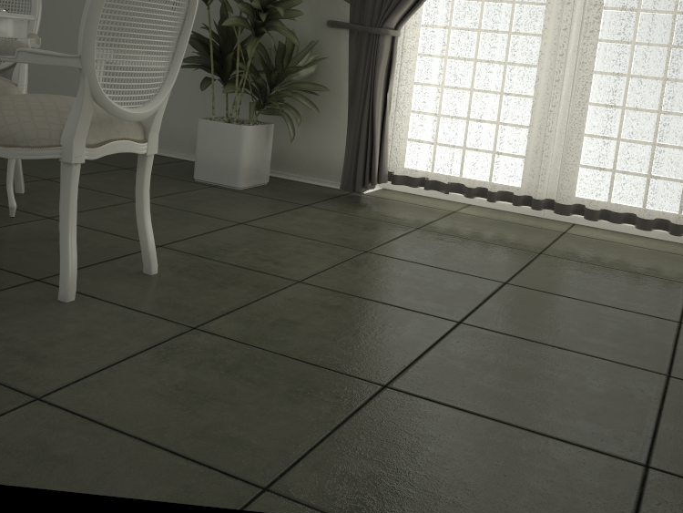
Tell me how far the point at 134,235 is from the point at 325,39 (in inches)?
78.1

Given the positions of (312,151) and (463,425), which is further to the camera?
(312,151)

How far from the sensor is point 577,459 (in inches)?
71.8

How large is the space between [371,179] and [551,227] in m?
0.98

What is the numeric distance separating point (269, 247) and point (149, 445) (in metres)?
1.65

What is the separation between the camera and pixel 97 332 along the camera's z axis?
7.21 feet

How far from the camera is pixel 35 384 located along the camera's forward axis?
1.86 meters

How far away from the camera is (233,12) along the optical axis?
4.85 m

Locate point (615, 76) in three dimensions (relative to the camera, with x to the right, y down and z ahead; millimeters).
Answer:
(1328, -870, 3883)

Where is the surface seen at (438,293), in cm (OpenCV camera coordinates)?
(34, 13, 290)

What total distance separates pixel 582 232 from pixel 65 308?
281 centimetres

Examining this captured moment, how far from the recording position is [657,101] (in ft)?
12.6

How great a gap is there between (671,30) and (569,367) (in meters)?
2.16

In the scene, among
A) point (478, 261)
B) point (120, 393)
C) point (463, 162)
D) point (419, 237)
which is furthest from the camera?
point (463, 162)

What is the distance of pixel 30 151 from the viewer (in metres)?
2.30

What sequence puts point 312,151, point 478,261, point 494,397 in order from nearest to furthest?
point 494,397, point 478,261, point 312,151

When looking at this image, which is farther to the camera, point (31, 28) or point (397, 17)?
point (397, 17)

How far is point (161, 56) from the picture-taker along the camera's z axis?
248 centimetres

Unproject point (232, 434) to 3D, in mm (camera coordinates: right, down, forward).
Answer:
(-231, 371, 1747)

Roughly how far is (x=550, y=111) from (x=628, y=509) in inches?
108

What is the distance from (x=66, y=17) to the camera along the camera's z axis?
543cm

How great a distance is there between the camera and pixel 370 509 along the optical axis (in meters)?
1.54

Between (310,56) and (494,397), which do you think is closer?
(494,397)
